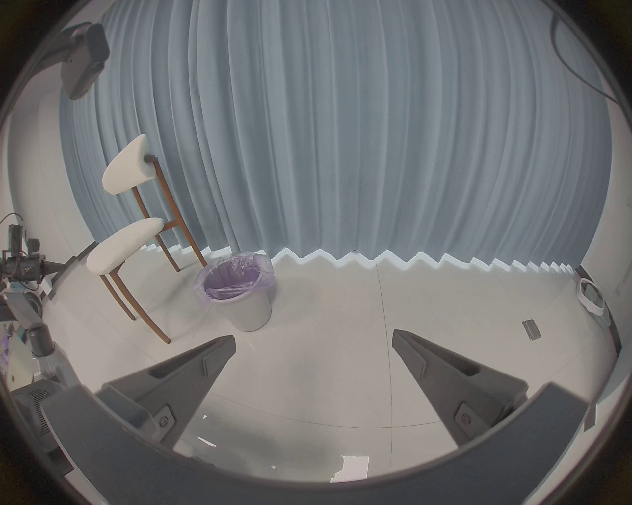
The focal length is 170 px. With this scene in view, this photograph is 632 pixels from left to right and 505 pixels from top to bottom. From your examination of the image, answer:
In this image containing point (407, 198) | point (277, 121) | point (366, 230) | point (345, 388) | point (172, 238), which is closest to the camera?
point (345, 388)

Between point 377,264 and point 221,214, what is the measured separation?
2.929ft

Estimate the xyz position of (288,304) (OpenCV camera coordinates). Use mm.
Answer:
(-118, 227, 740)

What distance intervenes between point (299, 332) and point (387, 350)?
0.34 m

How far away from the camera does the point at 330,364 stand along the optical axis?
519 millimetres

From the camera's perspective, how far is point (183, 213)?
2.928 feet

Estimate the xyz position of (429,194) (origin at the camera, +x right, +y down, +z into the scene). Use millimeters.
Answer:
(488, -254, 619)

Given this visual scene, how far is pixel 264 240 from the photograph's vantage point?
2.916ft

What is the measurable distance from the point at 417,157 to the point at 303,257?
748 mm

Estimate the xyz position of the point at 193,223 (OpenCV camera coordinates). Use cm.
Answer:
(-79.1, -19.6, 95.7)

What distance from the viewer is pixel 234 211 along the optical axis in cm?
85.1

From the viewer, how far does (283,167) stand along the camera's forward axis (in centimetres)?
69.9

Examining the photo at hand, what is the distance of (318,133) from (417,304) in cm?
84.7

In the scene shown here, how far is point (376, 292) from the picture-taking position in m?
0.75

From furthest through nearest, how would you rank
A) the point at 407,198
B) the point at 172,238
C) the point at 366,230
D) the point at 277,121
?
the point at 172,238
the point at 366,230
the point at 407,198
the point at 277,121

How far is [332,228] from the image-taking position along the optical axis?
83.2 cm

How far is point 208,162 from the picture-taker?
2.232 feet

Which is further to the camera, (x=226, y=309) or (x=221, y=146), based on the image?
(x=221, y=146)

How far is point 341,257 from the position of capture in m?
0.93

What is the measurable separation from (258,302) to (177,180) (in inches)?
34.80

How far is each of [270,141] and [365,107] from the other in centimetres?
43.6

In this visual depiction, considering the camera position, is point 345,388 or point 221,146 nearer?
point 345,388

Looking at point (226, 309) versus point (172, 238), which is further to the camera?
point (172, 238)
